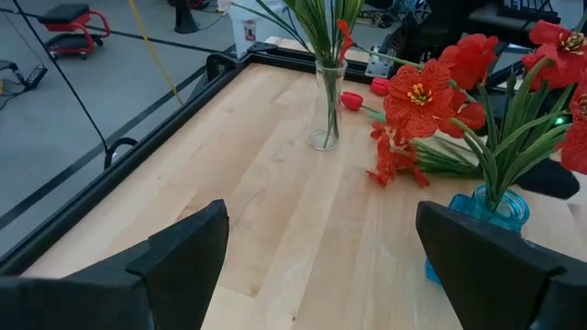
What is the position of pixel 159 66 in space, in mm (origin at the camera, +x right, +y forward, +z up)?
(-1262, 2724, 939)

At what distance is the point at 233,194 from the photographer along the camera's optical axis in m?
0.43

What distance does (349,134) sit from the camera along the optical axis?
0.55m

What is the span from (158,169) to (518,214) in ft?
1.52

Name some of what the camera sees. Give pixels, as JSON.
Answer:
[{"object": "clear vase", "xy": [326, 110]}]

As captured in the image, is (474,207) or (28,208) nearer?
(474,207)

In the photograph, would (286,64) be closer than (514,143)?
No

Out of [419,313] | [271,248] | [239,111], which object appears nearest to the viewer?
[419,313]

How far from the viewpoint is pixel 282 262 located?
0.36 metres

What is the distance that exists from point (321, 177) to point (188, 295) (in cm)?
39.7

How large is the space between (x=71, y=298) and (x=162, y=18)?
14.230 feet

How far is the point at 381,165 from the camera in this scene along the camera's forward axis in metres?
0.48

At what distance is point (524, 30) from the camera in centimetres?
82.2

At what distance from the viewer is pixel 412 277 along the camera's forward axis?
1.143 ft

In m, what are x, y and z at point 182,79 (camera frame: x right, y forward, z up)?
(-1.004, 2.610, 0.784)

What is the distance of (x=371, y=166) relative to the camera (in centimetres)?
48.8

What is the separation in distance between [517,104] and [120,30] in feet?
13.03

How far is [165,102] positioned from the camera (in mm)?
2315
